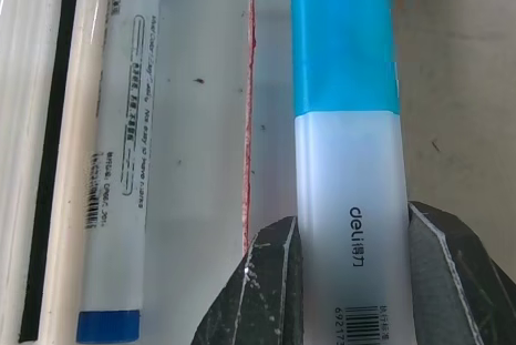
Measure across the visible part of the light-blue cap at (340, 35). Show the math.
True size ≈ 2.5 cm
Endpoints: (293, 37), (392, 34)
Size in the image = √((392 − 293)² + (37 − 34)²) = 99 px
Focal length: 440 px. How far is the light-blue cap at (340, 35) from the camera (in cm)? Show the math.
Distance = focal length × true size / size in the image = 440 × 2.5 / 99 = 11.1 cm
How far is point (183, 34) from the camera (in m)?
0.115
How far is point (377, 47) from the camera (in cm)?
10.5
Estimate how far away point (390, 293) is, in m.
0.092
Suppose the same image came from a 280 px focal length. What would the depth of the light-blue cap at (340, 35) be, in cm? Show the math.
Distance = focal length × true size / size in the image = 280 × 2.5 / 99 = 7.1 cm
